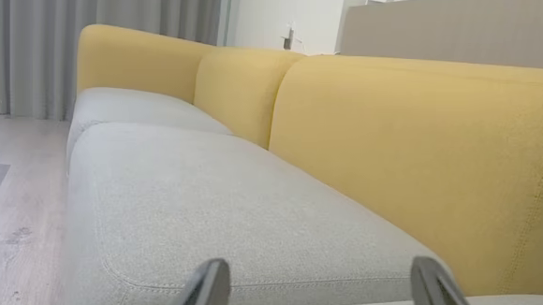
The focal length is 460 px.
Could you estimate how far the spot at pixel (107,278) is from the camera? Round it. Write numbers in words. Fifty-three centimetres
the depth at the yellow backrest at (466,161)? Round it. Write numbers in words. Seventy-nine centimetres
Depth to the spot at pixel (389,34), please. Round it. Write numbers in words. One hundred fifty-nine centimetres
What distance is the spot at pixel (399,203) from the camera at? Round it. Write numbers in words. Ninety-four centimetres
For this photo, is the spot at pixel (164,192) or the spot at pixel (281,90) closer to the camera? The spot at pixel (164,192)
